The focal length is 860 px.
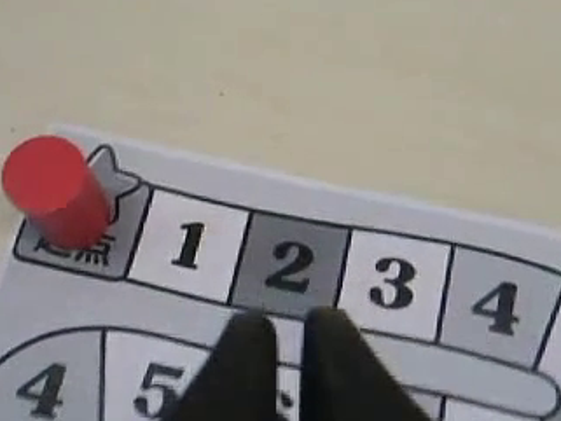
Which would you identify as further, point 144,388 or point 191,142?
point 191,142

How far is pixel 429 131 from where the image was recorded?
408 mm

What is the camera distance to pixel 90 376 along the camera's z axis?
36.7 centimetres

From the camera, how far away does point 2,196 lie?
15.49 inches

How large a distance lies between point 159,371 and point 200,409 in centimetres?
28.8

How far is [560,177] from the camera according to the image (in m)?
0.40

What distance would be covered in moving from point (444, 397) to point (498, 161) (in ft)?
0.37

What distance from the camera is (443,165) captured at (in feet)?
1.32

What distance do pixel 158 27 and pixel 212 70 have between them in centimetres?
3.7

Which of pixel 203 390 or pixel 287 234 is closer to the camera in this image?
pixel 203 390

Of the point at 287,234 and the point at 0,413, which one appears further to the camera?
the point at 287,234

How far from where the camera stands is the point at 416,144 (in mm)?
406

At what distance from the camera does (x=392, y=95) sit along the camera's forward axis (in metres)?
0.41

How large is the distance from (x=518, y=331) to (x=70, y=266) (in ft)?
0.65

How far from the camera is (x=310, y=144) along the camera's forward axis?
0.41m

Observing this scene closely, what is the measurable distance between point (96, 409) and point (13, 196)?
0.10 meters

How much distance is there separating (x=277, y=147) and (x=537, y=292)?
133mm

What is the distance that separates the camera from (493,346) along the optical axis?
373 mm

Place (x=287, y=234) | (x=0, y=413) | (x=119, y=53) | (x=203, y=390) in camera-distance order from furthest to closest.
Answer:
1. (x=119, y=53)
2. (x=287, y=234)
3. (x=0, y=413)
4. (x=203, y=390)

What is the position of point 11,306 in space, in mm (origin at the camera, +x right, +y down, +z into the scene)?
(-118, 42, 376)

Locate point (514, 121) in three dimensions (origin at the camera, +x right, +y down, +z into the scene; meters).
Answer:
(0.111, -0.043, 0.412)

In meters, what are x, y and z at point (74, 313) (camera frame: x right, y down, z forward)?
(-0.090, 0.045, 0.376)

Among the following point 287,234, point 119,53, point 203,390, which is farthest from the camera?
point 119,53
